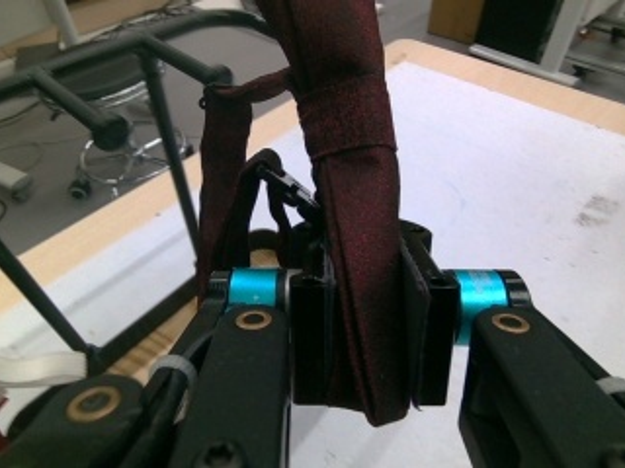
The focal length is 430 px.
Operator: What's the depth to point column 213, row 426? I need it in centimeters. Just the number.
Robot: 5.0
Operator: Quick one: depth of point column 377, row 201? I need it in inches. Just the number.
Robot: 3.5
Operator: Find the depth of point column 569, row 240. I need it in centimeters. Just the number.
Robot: 34.7
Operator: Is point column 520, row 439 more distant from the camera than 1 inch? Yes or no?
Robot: yes
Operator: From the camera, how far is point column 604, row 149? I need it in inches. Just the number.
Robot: 17.0
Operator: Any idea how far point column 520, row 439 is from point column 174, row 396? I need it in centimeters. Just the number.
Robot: 4.8
